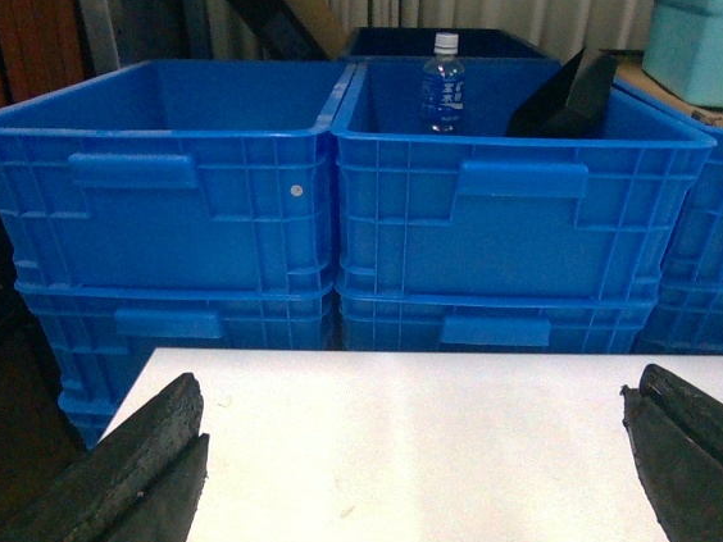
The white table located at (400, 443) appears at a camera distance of 41 cm.
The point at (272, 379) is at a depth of 47 cm.
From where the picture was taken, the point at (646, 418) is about 10 cm away.
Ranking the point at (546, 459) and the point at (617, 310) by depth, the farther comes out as the point at (617, 310).
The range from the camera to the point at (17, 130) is 43 cm.
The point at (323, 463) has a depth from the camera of 39 cm.
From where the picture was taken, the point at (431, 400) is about 45 cm away.
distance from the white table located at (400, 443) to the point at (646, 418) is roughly 33 cm
